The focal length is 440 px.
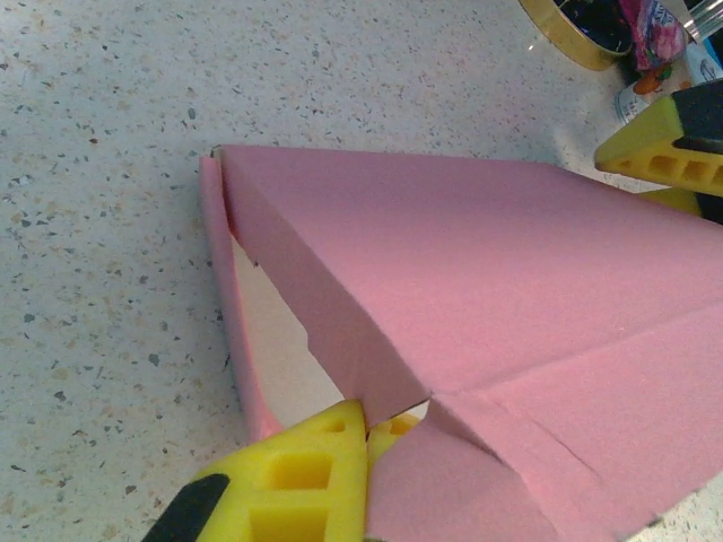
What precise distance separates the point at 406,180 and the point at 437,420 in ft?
0.37

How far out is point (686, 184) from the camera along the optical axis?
190 mm

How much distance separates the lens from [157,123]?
179mm

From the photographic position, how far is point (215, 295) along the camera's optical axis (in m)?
0.17

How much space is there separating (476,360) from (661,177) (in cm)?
17.7

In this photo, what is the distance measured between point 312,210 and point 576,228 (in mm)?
87

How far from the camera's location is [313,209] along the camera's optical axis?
122 mm

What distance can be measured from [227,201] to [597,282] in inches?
4.94

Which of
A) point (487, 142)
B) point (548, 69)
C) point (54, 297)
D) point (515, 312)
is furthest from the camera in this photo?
point (548, 69)

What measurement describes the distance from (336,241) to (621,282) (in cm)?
7.3

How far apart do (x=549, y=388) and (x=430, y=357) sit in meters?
0.02

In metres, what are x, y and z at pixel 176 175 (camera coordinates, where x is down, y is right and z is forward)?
(-0.038, -0.074, 0.176)

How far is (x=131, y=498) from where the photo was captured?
5.24 inches

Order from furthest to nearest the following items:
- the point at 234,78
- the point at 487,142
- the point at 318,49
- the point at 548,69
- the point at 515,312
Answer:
the point at 548,69 > the point at 487,142 > the point at 318,49 > the point at 234,78 > the point at 515,312

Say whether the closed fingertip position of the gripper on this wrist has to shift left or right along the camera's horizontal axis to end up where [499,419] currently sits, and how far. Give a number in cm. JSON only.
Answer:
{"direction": "right", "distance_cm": 1.8}

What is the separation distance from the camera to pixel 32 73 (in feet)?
0.53

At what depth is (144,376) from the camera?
0.480 ft

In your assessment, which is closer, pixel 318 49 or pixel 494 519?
pixel 494 519

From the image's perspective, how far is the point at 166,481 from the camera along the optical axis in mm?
139

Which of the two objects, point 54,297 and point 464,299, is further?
point 54,297

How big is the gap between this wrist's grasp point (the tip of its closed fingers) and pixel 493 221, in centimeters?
7.6

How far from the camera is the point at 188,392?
151 millimetres

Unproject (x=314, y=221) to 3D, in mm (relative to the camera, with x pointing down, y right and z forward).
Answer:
(-13, -12, 115)

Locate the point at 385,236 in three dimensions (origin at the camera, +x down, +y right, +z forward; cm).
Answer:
(-0.9, 0.6, 11.2)

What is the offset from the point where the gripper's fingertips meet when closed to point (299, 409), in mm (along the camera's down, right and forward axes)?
(19, -25, 75)

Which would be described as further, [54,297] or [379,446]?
[54,297]

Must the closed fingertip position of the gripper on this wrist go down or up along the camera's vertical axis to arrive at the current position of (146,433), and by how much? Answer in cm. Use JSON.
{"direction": "down", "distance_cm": 1.8}
